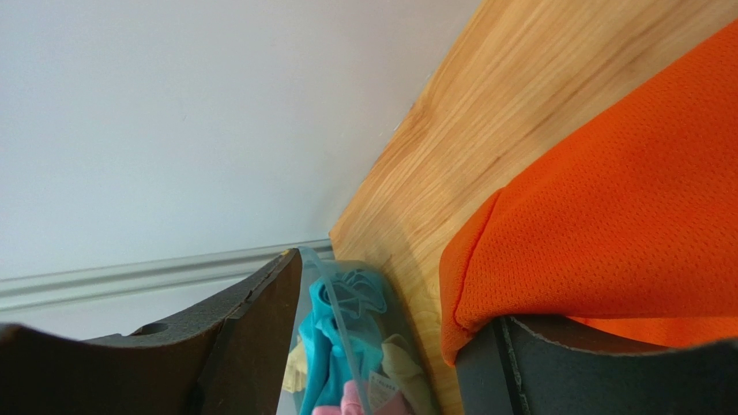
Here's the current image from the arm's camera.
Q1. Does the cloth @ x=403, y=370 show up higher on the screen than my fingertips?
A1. No

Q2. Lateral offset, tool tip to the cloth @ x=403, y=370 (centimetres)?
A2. Right 2.6 cm

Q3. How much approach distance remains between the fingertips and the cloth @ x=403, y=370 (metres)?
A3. Approx. 0.018 m

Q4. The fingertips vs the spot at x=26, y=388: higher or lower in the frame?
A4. Higher

